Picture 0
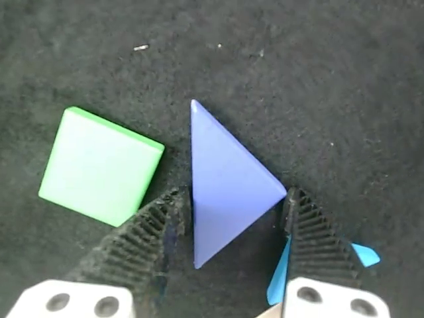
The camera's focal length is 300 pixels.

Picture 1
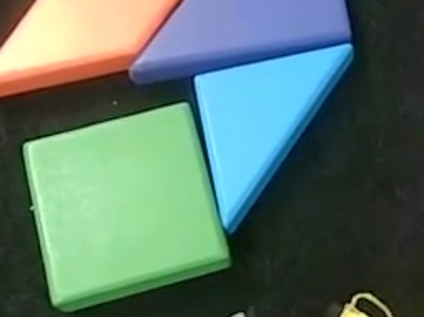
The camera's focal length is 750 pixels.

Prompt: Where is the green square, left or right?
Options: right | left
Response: left

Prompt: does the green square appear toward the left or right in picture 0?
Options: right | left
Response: left

